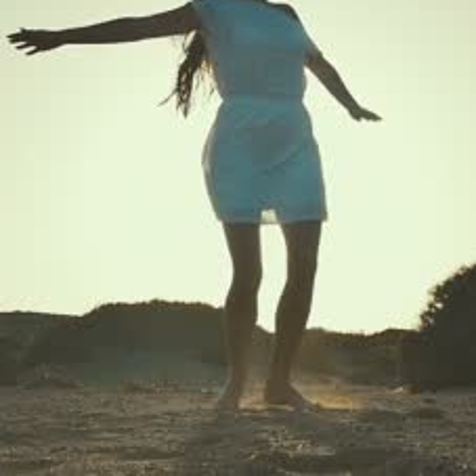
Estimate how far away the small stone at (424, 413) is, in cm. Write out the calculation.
Edges: (407, 413), (445, 414)
Actual size ≈ 18.0 cm
Size in pixels = √((445 - 407)² + (414 - 413)²) = 38 px
Focal length ≈ 1480 px
Distance from the camera = focal length × actual size / size in pixels = 1480 × 18.0 / 38 = 701.1 cm
